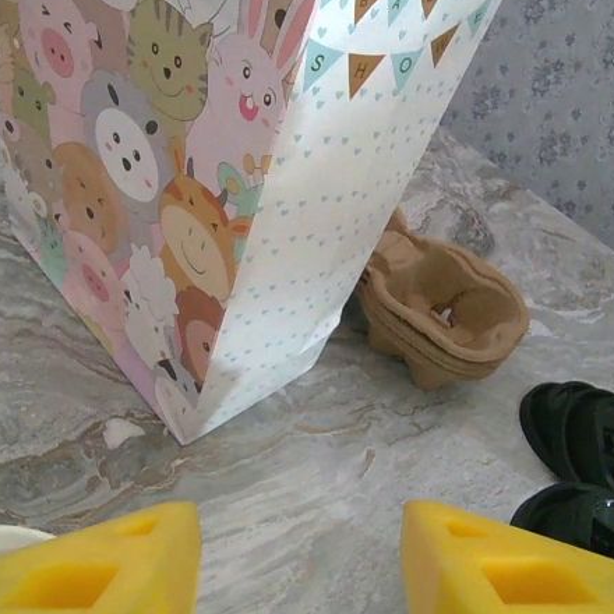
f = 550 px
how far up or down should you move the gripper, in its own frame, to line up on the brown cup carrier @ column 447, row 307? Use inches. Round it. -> 4 inches down.
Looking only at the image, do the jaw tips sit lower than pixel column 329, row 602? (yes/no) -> No.
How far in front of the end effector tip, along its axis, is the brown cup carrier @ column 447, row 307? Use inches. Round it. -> 13 inches.
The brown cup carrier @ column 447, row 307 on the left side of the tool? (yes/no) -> No.
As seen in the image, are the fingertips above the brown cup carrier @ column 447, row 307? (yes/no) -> No.
